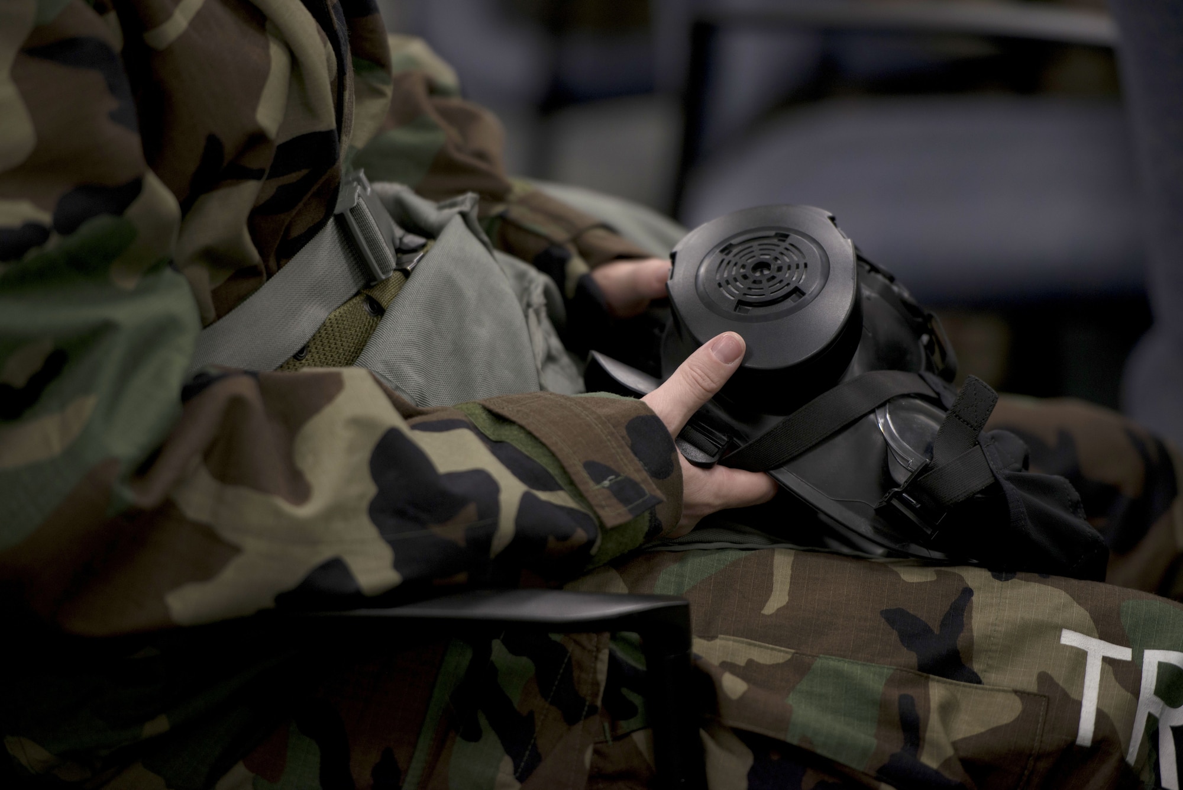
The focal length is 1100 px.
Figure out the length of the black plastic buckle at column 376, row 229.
About 0.062 m.
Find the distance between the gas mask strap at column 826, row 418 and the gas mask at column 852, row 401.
About 0.017 m.
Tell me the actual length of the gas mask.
About 0.283 m.
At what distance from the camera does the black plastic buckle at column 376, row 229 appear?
About 0.590 m.
